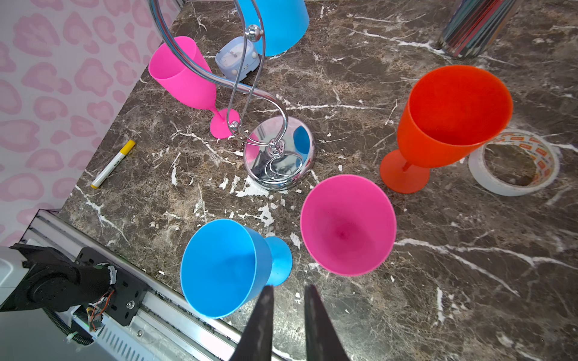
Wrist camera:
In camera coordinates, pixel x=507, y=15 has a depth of 12.3 inches.
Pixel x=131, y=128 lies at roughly 21.2 inches from the camera.
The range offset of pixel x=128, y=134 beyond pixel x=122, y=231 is 3.6 inches.
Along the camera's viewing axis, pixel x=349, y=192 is 8.4 inches out.
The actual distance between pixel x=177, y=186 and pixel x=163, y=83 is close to 8.2 inches.
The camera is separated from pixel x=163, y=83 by 12.2 inches.
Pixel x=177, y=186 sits 17.5 inches from the camera.
